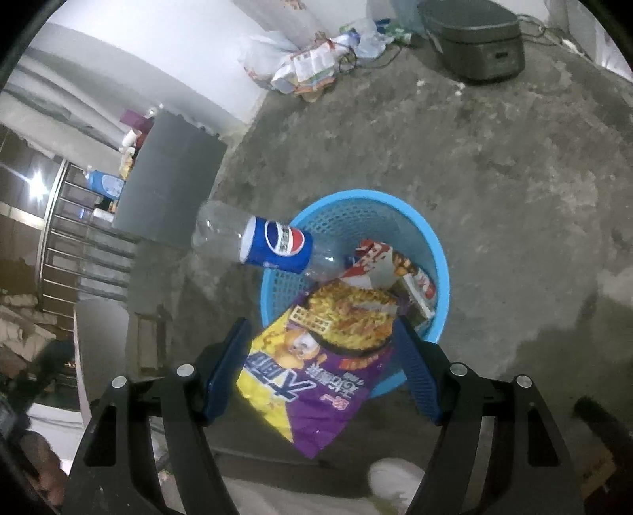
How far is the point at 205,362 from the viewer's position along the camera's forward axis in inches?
2.96

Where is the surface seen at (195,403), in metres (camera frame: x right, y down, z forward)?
(-0.041, 0.045, 0.058)

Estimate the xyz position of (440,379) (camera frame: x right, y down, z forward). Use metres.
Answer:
(0.038, 0.041, 0.069)

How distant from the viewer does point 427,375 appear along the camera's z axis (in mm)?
73

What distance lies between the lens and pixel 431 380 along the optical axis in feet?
0.23

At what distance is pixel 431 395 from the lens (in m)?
0.07

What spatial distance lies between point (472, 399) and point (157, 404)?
10.0 centimetres

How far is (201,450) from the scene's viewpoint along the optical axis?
1.52 inches

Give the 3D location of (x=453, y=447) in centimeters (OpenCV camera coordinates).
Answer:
(3.1, 4.6, 4.0)

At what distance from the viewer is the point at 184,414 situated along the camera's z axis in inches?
1.91

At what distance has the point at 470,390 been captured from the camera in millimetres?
60

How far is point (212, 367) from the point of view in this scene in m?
0.07

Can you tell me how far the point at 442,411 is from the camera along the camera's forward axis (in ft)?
0.19
